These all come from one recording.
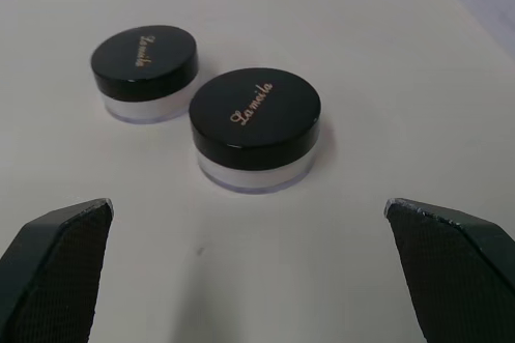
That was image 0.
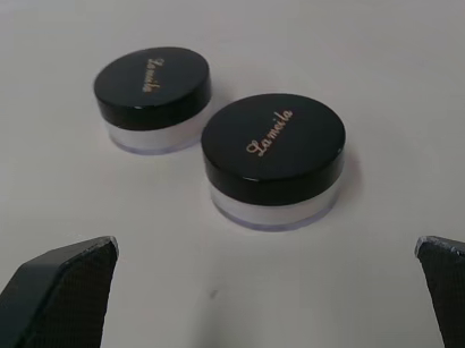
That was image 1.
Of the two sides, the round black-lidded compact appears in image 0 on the left.
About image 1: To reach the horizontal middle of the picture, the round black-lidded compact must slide right.
